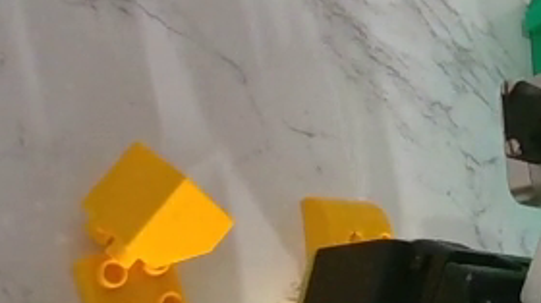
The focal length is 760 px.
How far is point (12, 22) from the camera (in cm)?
26.6
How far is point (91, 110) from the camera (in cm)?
27.3
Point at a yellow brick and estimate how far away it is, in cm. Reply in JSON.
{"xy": [346, 226], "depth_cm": 30.2}
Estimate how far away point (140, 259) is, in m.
0.239
